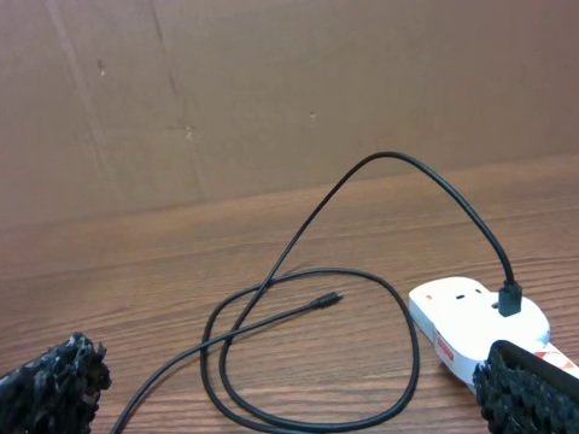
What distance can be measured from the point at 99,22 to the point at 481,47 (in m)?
0.536

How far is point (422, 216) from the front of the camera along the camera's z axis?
0.491 meters

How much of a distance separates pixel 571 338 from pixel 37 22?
71.7 centimetres

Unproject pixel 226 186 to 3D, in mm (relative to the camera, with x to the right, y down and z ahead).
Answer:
(-103, -50, 644)

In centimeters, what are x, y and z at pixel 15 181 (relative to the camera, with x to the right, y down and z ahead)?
(-45.2, -5.9, 64.8)

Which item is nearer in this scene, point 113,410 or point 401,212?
point 113,410

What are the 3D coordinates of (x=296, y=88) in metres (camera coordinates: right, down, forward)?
(0.010, -0.189, 0.575)

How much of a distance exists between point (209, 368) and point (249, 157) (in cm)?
36.6

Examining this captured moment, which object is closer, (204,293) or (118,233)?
(204,293)

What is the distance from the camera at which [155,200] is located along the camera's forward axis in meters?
0.657

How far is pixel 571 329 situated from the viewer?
0.299 metres

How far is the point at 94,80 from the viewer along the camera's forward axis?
57.6 centimetres

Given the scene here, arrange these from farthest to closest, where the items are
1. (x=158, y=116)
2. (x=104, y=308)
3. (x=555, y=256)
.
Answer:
(x=158, y=116) → (x=104, y=308) → (x=555, y=256)

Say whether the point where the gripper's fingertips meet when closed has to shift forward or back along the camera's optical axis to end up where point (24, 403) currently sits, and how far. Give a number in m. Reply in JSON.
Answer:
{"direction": "back", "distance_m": 0.027}

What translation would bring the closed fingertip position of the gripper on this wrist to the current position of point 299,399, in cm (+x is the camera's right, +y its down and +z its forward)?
(0.6, 10.0, 19.4)

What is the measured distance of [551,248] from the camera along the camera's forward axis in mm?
391

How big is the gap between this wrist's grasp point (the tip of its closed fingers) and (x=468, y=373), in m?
0.196

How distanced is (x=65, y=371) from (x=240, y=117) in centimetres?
54.7

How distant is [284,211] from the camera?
1.863ft

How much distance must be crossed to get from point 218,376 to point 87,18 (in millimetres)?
511

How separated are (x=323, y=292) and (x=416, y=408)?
0.488ft

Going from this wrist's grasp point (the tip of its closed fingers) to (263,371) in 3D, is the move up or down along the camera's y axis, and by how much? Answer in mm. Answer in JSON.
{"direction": "down", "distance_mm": 91}

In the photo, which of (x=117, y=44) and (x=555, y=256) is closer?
(x=555, y=256)

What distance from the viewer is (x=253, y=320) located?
14.72 inches

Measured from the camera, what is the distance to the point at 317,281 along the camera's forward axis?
408mm

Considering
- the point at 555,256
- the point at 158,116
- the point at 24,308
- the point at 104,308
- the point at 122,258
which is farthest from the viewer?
the point at 158,116

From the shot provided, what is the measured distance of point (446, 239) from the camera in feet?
1.439
